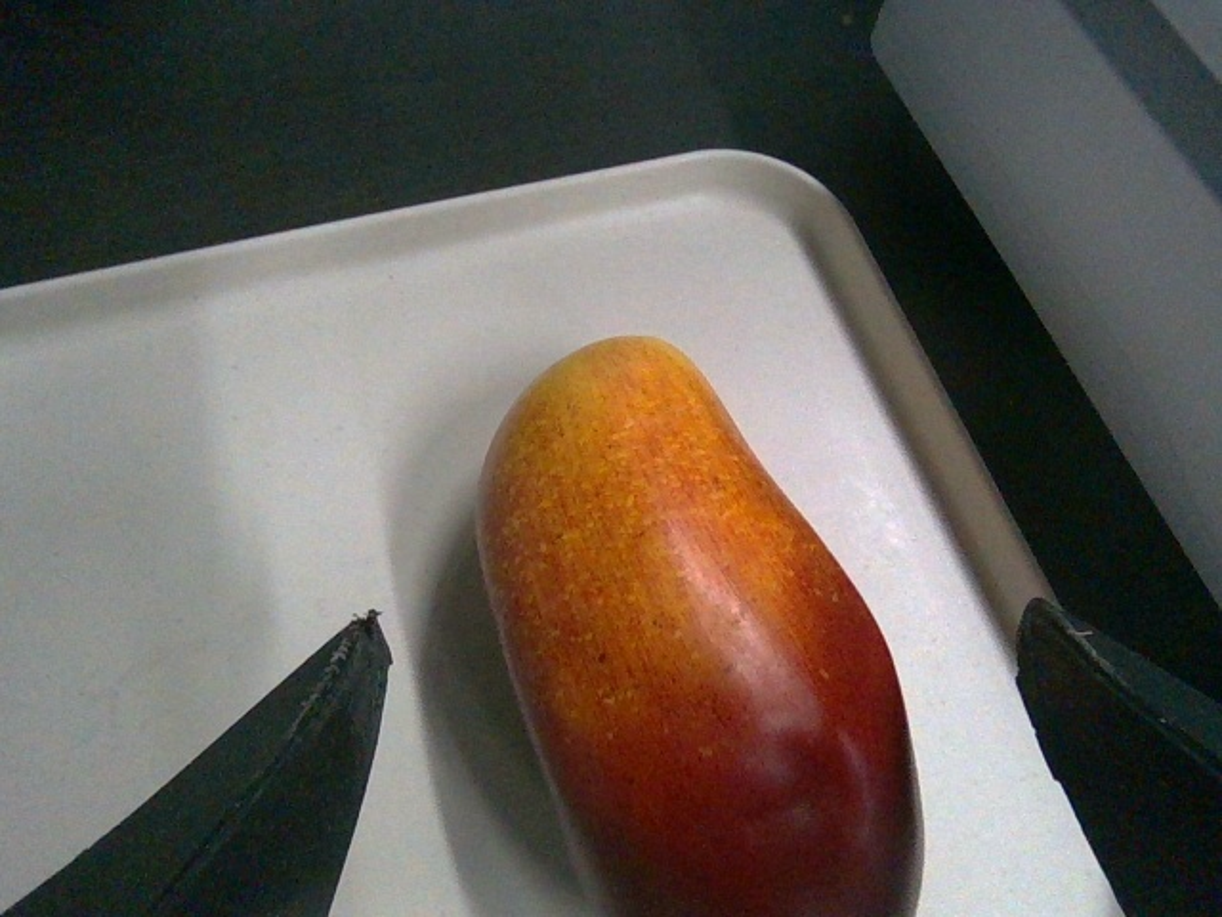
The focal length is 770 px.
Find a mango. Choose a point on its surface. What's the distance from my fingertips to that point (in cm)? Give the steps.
Where the fingertips would meet: at (696, 648), depth: about 10.0 cm
Mango: at (701, 669), depth: about 10.1 cm
Ahead = object depth - fingertip depth = 10.1 - 10.0 = 0.1 cm
Right of the fingertips: about 0.1 cm
Down from the fingertips: about 0.3 cm
Straight-line distance = sqrt(ahead^2 + right^2 + down^2) = sqrt(0.1^2 + 0.1^2 + 0.3^2) = 0.3 cm
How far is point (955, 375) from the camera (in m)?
0.20
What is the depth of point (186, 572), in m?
0.16
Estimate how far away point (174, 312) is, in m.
0.19
